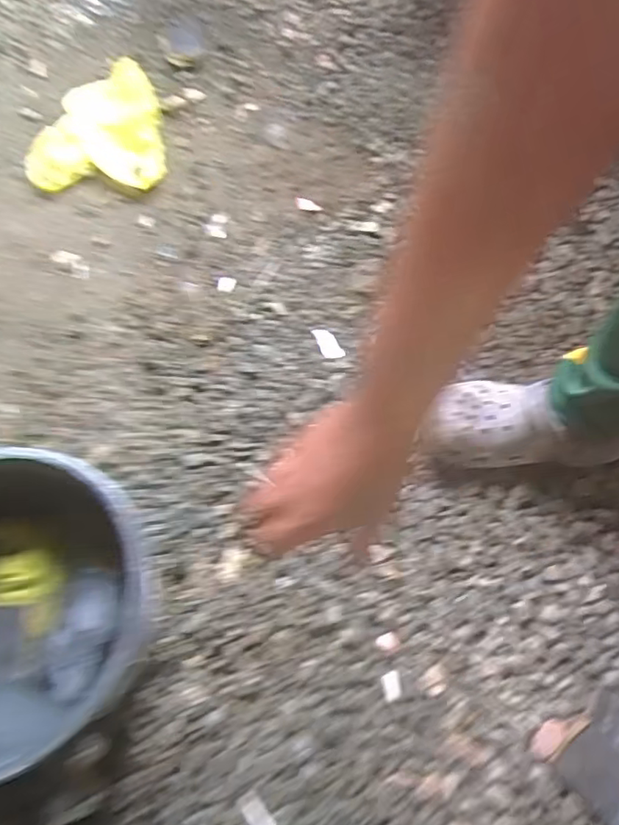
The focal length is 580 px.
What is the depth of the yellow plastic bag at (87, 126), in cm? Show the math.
Opposite edges: (24, 160), (166, 160)
Physical span ≈ 23.7 cm
Span in pixels = 166 - 24 = 142 px
Distance = focal length × physical span / span in pixels = 580 × 23.7 / 142 = 96.8 cm
